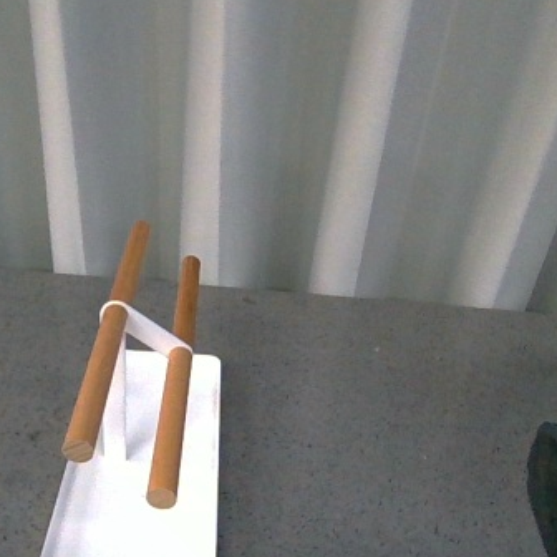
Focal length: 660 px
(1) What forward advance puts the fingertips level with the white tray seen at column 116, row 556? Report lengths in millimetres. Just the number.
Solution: 204
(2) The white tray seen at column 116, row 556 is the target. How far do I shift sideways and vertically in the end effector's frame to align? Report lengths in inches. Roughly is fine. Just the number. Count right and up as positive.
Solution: -2, -11
